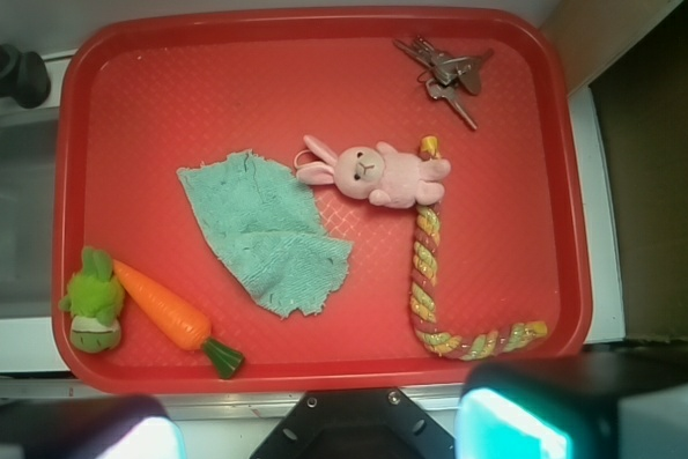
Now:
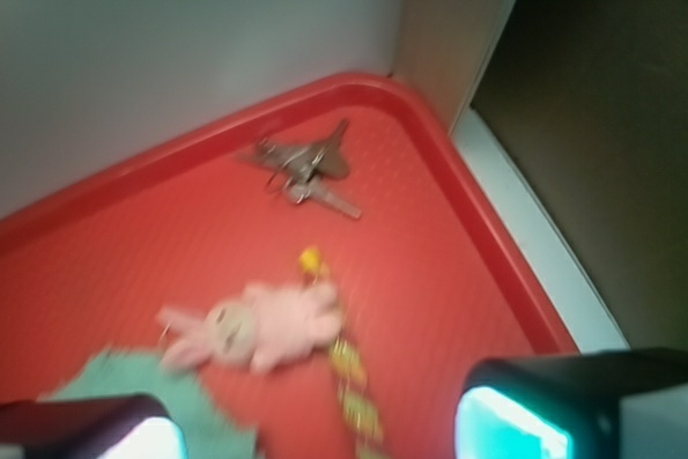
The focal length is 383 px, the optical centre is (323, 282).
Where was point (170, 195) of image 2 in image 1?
[336, 53]
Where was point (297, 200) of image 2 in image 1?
[434, 96]
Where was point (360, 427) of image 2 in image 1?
[423, 272]
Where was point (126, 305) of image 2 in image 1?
[276, 123]
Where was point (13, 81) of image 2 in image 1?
out of view
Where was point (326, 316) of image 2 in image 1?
[435, 183]
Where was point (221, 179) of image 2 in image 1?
[380, 56]
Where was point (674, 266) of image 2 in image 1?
[682, 250]
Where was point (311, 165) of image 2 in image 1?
[454, 74]
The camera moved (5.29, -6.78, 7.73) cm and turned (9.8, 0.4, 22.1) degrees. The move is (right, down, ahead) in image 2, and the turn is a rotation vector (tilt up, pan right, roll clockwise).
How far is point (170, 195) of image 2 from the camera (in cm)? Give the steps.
In image 1: (336, 53)
Lens distortion: too large to triangulate
Estimated depth: about 26.8 cm
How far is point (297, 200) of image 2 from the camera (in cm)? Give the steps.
In image 1: (434, 96)
Lens distortion: small
Without the rotation = (434, 96) rotated by (-9.8, -0.4, -22.1) degrees = (363, 145)
Parallax in x = 363 - 297 = 66 px
Pixels from centre = 363 - 323 = 40 px
Depth = (focal length * move right - pixels from centre * move ahead) / parallax = (383 * 5.29 - 40 * 7.73) / 66 = (2026.07 - 309.2) / 66 = 1716.87 / 66 = 26.0 cm
